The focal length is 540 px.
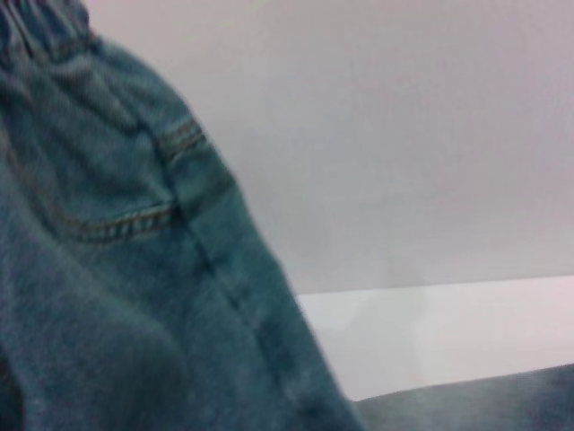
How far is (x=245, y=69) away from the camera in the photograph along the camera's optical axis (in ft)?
1.049

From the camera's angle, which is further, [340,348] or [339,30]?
[340,348]

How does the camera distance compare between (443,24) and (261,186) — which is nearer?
(443,24)

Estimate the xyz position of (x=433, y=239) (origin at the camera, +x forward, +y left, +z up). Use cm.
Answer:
(34.6, -8.9, -1.4)

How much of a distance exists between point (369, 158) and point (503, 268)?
11.0 cm

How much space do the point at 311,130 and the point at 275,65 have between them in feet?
0.145

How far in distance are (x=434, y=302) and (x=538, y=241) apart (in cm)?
7.6

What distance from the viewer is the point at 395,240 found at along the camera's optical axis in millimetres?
358

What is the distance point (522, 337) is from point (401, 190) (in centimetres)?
10.6

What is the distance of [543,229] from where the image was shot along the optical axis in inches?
12.31

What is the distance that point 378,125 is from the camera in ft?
1.018

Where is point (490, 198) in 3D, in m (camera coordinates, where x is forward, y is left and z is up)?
(0.312, -0.113, 0.010)

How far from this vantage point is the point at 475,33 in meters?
0.262

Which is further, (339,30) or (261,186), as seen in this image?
(261,186)

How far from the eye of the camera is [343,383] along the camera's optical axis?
329mm

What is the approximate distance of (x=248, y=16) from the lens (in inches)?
11.76

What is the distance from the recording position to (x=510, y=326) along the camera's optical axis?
31.3cm

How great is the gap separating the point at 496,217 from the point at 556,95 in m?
0.080

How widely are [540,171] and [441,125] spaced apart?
0.187ft

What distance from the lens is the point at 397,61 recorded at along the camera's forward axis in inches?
11.17

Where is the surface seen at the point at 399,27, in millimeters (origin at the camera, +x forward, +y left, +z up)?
(273, -53, 95)
